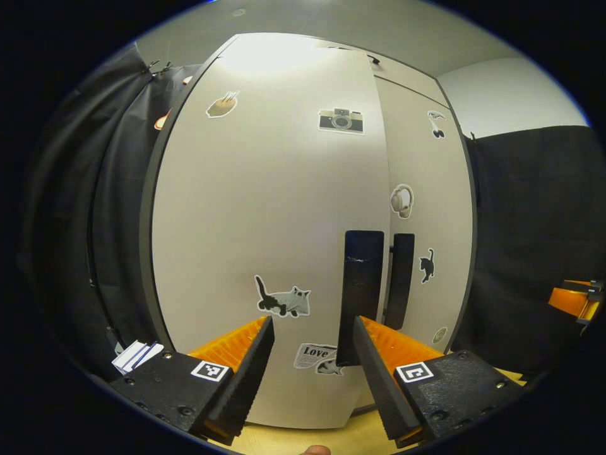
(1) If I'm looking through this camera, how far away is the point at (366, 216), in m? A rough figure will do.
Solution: Roughly 0.19 m.
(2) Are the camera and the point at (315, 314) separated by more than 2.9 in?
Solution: Yes
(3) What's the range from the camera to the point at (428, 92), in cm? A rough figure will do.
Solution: Approximately 28 cm.
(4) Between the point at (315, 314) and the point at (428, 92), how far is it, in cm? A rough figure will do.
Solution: approx 51 cm
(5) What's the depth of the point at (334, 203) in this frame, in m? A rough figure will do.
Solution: Its depth is about 0.19 m.
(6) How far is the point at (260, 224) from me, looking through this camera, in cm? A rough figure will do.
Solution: It's 19 cm away.
